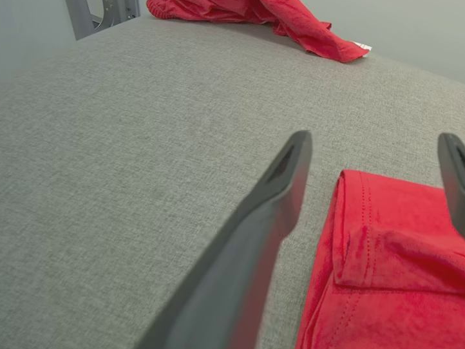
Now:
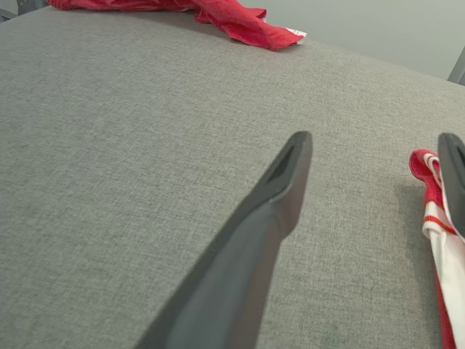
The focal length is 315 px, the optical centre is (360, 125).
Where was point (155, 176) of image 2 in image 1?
[256, 171]
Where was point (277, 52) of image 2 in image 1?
[346, 64]
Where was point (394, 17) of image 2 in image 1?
[447, 32]
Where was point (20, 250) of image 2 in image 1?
[153, 226]
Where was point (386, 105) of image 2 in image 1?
[449, 119]
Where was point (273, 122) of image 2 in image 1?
[349, 129]
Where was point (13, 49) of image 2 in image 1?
[126, 52]
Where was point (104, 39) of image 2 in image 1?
[199, 47]
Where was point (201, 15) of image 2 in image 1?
[280, 28]
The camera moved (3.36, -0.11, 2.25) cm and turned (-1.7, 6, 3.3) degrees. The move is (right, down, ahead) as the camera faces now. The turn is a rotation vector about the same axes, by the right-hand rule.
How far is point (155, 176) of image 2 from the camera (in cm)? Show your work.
Match in image 1: (256, 171)
Lens distortion: small
With the camera's turn undone = (256, 171) rotated by (1.7, -6, -3.3) degrees = (221, 170)
Disparity in x = 221 − 155 = 66 px
Pixels from centre = 221 − 360 = -139 px
Depth = (focal length × move right − pixels from centre × move ahead) ÷ disparity = (315 × 3.36 − (-139) × 2.25) ÷ 66 = (1058.4 − (-312.75)) ÷ 66 = 1371.15 ÷ 66 = 20.8 cm
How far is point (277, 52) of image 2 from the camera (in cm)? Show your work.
Match in image 1: (346, 64)
Lens distortion: small
With the camera's turn undone = (346, 64) rotated by (1.7, -6, -3.3) degrees = (309, 55)
Disparity in x = 309 − 277 = 32 px
Pixels from centre = 309 − 360 = -51 px
Depth = (focal length × move right − pixels from centre × move ahead) ÷ disparity = (315 × 3.36 − (-51) × 2.25) ÷ 32 = (1058.4 − (-114.75)) ÷ 32 = 1173.15 ÷ 32 = 36.7 cm
